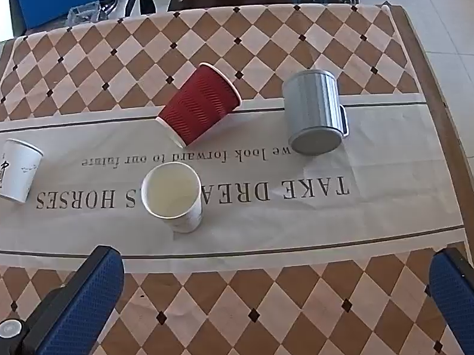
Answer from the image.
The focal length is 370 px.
(1) Could a parallel gripper set to 200 mm close around the red ribbed paper cup at (x=206, y=96)? (Y/N)
Solution: Y.
(2) Could a parallel gripper set to 100 mm close around the grey metal mug? (Y/N)
Solution: Y.
(3) how long is the thing, the red ribbed paper cup at (x=206, y=96)
Solution: About 115 mm.
(4) Need to know how long the grey metal mug is before moving on.
Solution: About 127 mm.
(5) What's the z-distance of the white paper cup at (x=170, y=195) from the camera?
Solution: About 454 mm from the camera.
